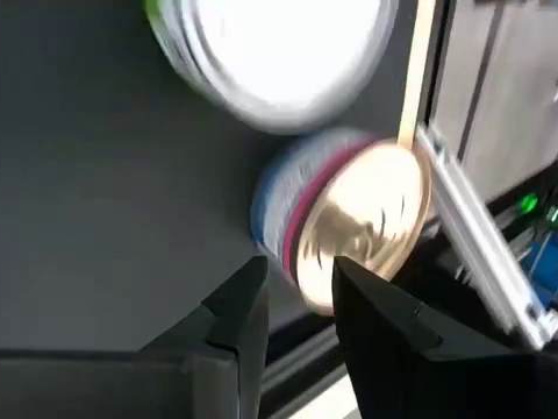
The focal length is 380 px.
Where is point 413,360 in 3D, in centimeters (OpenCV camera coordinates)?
(2.2, 2.4, 6.1)

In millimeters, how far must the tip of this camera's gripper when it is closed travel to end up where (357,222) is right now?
57

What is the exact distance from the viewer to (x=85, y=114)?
0.119 meters

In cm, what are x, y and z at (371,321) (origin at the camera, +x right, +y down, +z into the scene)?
(1.9, 2.3, 7.7)

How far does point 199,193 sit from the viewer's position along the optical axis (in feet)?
0.523

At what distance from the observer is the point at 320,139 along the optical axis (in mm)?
171

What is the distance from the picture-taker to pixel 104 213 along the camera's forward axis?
0.137m

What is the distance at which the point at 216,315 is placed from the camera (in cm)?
7.0

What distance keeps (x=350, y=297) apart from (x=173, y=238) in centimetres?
9.5

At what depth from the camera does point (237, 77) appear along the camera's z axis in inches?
4.30

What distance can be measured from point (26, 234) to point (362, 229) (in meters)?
0.127

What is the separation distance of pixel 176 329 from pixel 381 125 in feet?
0.594

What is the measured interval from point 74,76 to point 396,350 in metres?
0.116

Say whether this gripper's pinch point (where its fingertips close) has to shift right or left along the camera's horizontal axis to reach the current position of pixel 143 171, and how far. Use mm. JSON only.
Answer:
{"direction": "left", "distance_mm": 57}

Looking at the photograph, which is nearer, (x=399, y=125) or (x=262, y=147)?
(x=262, y=147)

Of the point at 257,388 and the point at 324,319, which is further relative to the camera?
the point at 324,319

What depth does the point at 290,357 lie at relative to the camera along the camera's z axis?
0.232 metres

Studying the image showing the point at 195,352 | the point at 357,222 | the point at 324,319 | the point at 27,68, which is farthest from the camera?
the point at 324,319

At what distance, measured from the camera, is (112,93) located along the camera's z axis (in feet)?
0.399

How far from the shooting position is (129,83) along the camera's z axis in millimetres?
124

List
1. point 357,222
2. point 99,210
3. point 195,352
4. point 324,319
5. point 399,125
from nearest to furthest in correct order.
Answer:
point 195,352 → point 99,210 → point 357,222 → point 399,125 → point 324,319

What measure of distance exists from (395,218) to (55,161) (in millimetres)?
138

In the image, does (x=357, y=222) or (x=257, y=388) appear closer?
(x=257, y=388)

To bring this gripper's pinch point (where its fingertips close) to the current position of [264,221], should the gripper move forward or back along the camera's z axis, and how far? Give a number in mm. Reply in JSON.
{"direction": "forward", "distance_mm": 57}

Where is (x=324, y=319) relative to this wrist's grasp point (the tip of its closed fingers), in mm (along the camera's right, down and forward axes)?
(24, 53, 141)

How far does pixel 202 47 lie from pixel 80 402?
0.294 ft

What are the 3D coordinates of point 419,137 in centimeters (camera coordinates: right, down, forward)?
(8.6, -4.4, 23.6)
